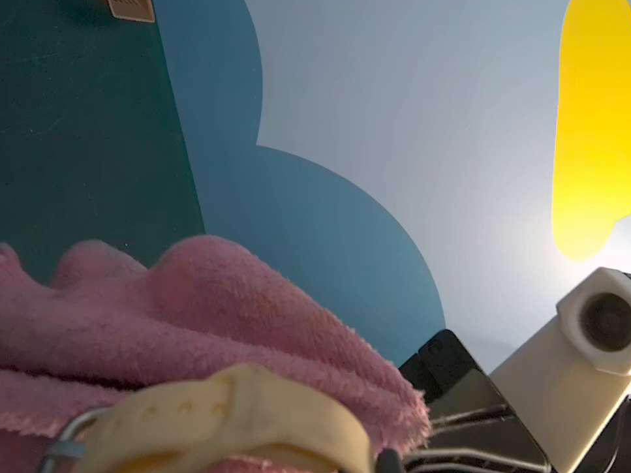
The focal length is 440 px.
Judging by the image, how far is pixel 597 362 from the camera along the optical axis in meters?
0.171

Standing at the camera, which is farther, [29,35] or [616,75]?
[616,75]

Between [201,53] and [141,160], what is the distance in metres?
0.176

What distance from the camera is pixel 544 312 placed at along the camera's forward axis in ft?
2.098

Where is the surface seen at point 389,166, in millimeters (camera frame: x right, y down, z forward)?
(105, -89, 592)

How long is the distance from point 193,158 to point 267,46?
0.575ft

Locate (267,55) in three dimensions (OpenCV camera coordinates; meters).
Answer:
(-0.059, -0.216, 0.561)

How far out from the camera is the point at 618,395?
17.1cm

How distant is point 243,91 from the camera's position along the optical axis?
1.904 feet

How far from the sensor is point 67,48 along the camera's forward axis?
374 mm

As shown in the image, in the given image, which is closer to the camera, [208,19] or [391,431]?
[391,431]

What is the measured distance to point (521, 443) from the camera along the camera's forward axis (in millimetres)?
171

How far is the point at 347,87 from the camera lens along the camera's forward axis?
1.846ft

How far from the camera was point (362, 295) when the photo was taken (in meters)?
0.665

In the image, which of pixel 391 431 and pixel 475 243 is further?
pixel 475 243

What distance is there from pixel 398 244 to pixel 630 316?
463 millimetres

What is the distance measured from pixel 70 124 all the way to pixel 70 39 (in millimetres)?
68

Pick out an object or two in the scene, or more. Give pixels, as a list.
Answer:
- strap (223, 414)
